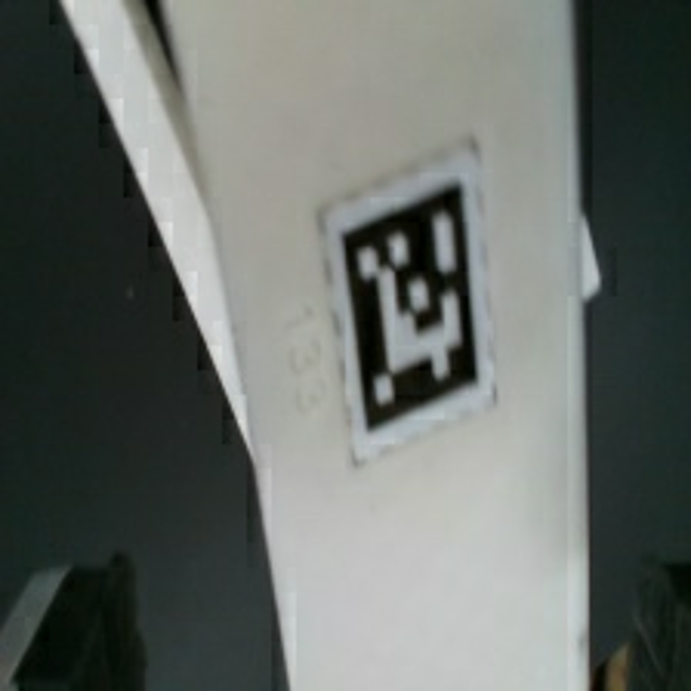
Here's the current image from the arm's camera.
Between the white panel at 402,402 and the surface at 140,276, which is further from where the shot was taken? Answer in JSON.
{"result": "surface at 140,276"}
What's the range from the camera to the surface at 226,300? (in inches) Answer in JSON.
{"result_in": 3.1}
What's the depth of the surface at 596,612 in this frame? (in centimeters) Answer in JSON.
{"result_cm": 30.4}
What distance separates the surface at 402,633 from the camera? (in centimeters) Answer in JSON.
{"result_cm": 9.0}
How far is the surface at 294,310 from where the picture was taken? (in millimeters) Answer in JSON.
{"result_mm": 77}
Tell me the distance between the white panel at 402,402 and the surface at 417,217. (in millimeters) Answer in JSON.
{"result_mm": 18}
